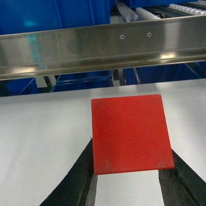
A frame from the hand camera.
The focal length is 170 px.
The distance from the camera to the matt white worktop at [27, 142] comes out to 39.6 centimetres.
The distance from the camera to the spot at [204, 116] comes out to 38.9 centimetres.
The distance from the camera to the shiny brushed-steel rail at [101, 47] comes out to 37.8 centimetres.
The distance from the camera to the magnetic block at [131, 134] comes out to 7.3 centimetres.
